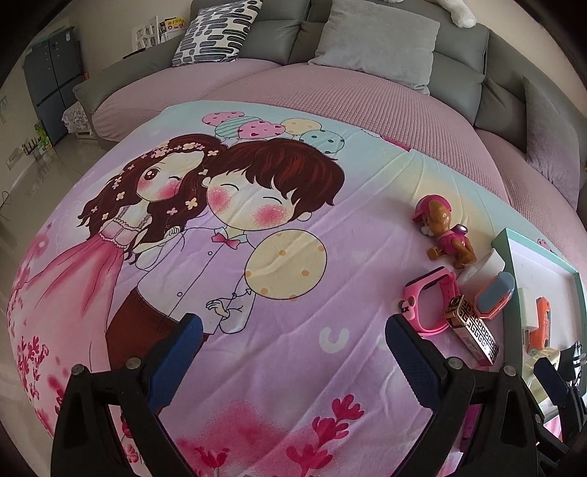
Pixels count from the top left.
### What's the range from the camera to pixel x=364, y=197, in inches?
Approximately 8.4 in.

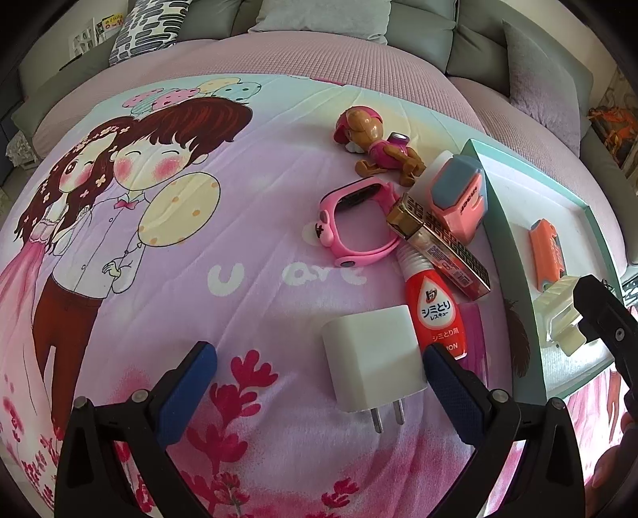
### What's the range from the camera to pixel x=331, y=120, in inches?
Approximately 7.7 in.

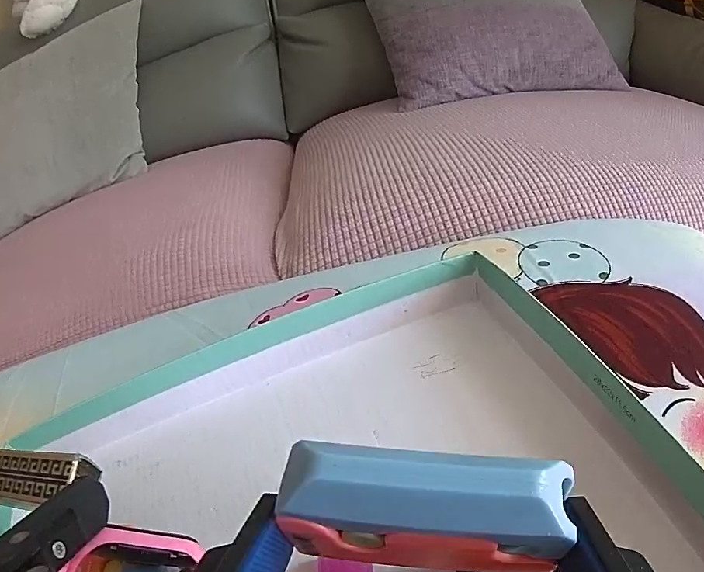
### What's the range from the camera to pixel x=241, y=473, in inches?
Approximately 7.8 in.

